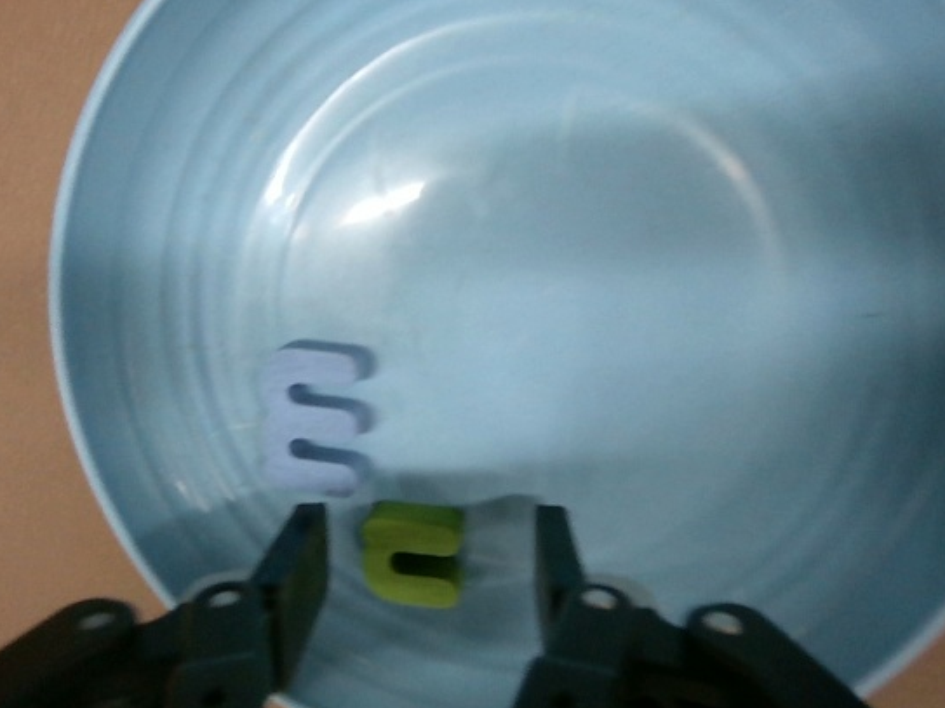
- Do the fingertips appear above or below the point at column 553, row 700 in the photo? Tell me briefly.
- In the photo, the fingertips are above the point at column 553, row 700.
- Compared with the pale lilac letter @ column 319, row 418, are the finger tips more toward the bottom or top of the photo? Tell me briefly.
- The finger tips are nearer the bottom of the photo than the pale lilac letter @ column 319, row 418.
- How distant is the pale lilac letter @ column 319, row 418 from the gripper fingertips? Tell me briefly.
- About 4.5 cm.
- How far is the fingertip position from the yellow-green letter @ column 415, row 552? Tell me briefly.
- Close to 0.5 cm.
